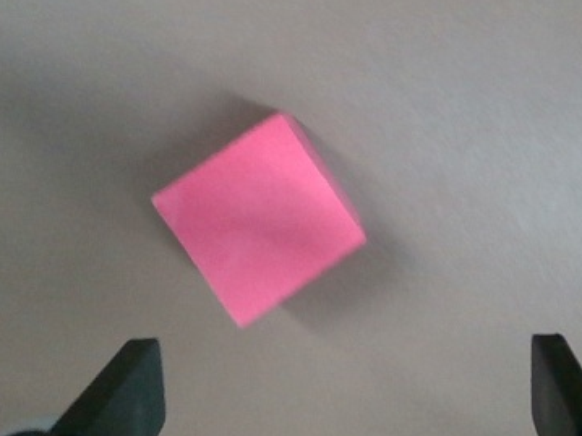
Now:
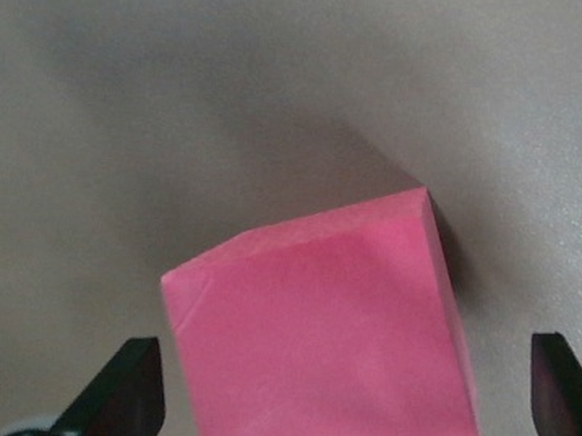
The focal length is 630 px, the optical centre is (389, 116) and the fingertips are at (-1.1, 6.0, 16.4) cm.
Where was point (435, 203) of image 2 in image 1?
[300, 122]
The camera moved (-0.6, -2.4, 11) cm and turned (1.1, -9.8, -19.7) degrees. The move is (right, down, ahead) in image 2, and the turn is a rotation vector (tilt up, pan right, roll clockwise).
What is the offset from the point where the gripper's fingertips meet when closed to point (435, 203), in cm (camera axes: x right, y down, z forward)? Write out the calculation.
Same point in image 1: (300, 122)
Lens distortion: small
Without the rotation = (300, 122) rotated by (-1.1, 9.8, 19.7) degrees = (407, 122)
Shift in y = 122 − 203 = -81 px
Pixels from centre = 122 − 116 = 6 px
Depth = (focal length × move down − pixels from centre × move ahead) / shift = (630 × (-2.4) − 6 × 11) / (-81) = (-1512 − 66) / (-81) = -1578 / (-81) = 19.5 cm
Right of the camera = (x − centre x) × depth / focal length = (435 − 389) × 19.5 / 630 = 1.4 cm
Down from the camera = (y − centre y) × depth / focal length = (203 − 116) × 19.5 / 630 = 2.7 cm
Offset = (right, down, depth) − fingertips = (1.4, 2.7, 19.5) − (-1.1, 6.0, 16.4) = (2.5, -3.3, 3.1) cm
Between the fingers? no
